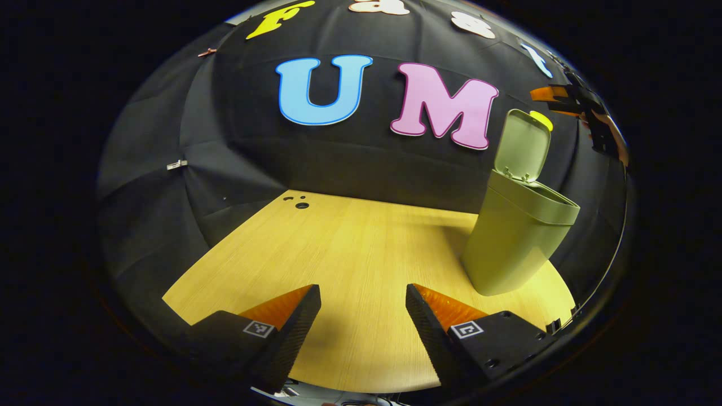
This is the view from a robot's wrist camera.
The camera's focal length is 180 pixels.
(1) Need depth of pixel (435, 196) from the camera. (in centimeters)
Solution: 66.2 centimetres.
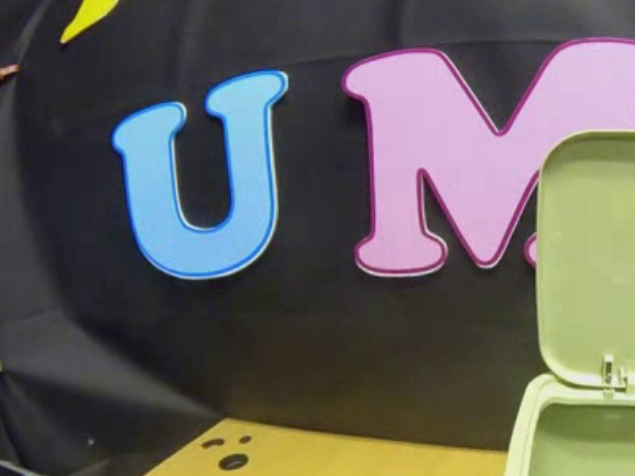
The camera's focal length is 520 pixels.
(2) Need depth of pixel (154, 182) from the camera. (in centimeters)
Solution: 75.4 centimetres.
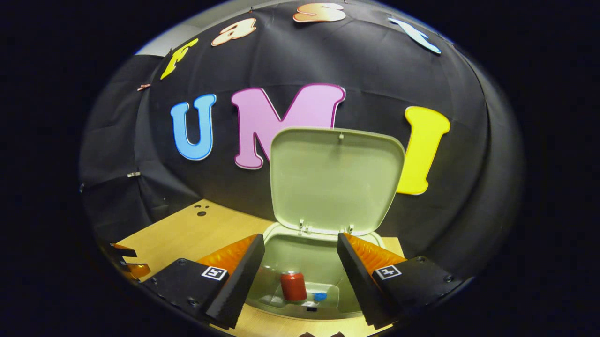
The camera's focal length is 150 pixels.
(3) Need depth of pixel (214, 84) from the camera. (in centimeters)
Solution: 39.4 centimetres.
